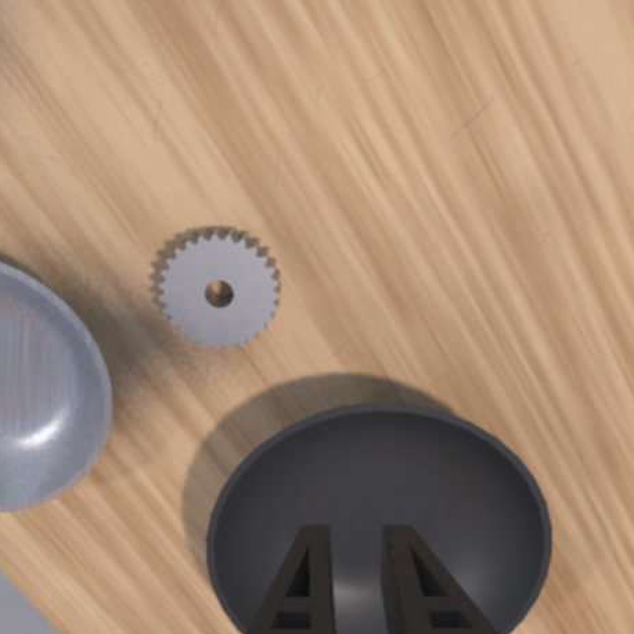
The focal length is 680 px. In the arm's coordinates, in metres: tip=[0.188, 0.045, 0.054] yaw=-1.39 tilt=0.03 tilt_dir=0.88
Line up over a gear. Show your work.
Gear: at (211, 306)
Where the gripper would land: (333, 296)
Error right in the image ≈ -0.042 m
Error up in the image ≈ 0.002 m
Image right, in the arm's axes = (cos(yaw), sin(yaw)) = (cos(-1.39), sin(-1.39)) = (0.180, -0.984)
Image up, in the arm's axes = (-sin(yaw), cos(yaw)) = (0.984, 0.180)
Move = error right × image right + error up × image up = -0.042 × (0.180, -0.984) + 0.002 × (0.984, 0.180) = (-0.006, 0.042) m
Target = tip + move = (0.188, 0.045) + (-0.006, 0.042) = (0.182, 0.087) m
Length of the move = √((-0.006)² + 0.042²) = 0.042 m
Lined up to begin with (within 0.02 m)? 0.042 ≥ 0.02, so no
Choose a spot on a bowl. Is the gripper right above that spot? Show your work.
Bowl: at (368, 492)
Where the gripper would land: (333, 296)
Error right in the image ≈ 0.015 m
Error up in the image ≈ -0.080 m
Image right, in the arm's axes = (cos(yaw), sin(yaw)) = (cos(-1.39), sin(-1.39)) = (0.180, -0.984)
Image up, in the arm's axes = (-sin(yaw), cos(yaw)) = (0.984, 0.180)
Move = error right × image right + error up × image up = 0.015 × (0.180, -0.984) + (-0.080) × (0.984, 0.180) = (-0.076, -0.029) m
Target = tip + move = (0.188, 0.045) + (-0.076, -0.029) = (0.112, 0.016) m
Length of the move = √((-0.076)² + (-0.029)²) = 0.081 m
Lined up (within 0.02 m)? 0.081 ≥ 0.02, so no
